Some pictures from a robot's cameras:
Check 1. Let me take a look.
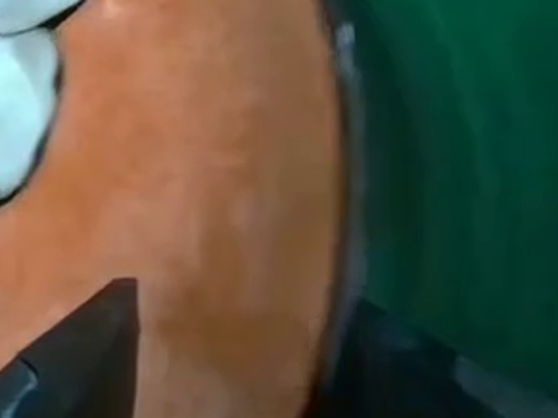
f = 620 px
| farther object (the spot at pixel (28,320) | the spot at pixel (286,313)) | The spot at pixel (28,320) |
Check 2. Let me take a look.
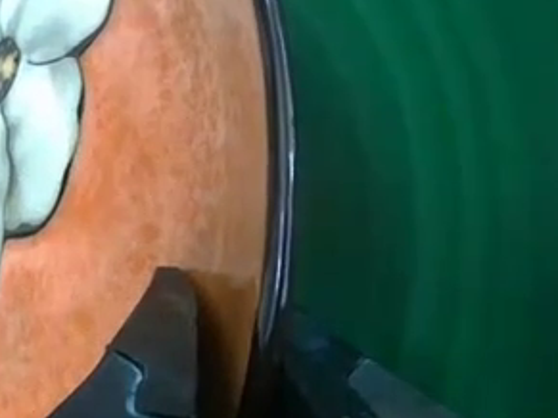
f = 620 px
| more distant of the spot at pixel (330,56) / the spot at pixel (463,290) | The spot at pixel (330,56) |
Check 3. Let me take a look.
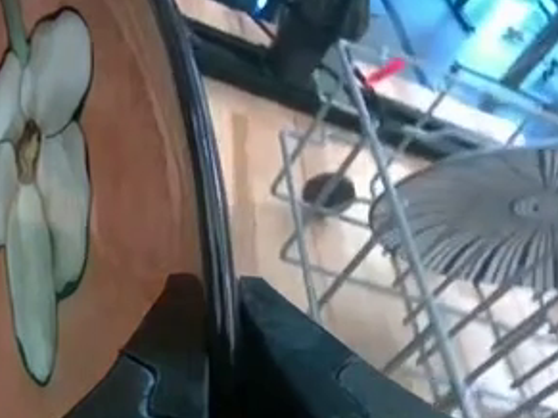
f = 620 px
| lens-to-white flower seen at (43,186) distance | 14.7 centimetres |
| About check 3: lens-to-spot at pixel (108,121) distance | 12.8 centimetres |
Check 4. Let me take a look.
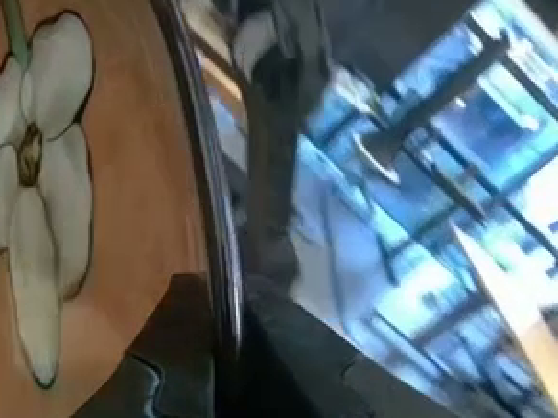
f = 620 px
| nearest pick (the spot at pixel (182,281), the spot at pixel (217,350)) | The spot at pixel (217,350) |
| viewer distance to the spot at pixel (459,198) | 459.5 centimetres |
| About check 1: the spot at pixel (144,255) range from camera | 12.9 centimetres |
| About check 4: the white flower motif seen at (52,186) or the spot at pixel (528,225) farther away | The spot at pixel (528,225) |
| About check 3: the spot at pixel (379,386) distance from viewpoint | 7.1 centimetres |
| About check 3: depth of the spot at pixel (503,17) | 444.2 centimetres |
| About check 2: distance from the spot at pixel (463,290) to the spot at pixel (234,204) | 6.2 centimetres |
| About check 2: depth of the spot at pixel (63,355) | 12.7 centimetres |
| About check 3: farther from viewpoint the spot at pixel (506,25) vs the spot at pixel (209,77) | The spot at pixel (506,25) |
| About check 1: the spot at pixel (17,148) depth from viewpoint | 14.7 centimetres |
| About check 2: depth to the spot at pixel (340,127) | 15.4 centimetres |
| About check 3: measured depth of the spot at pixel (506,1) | 444.1 centimetres |
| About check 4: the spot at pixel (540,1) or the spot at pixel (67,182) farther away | The spot at pixel (540,1) |
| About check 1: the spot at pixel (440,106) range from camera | 11.9 centimetres |
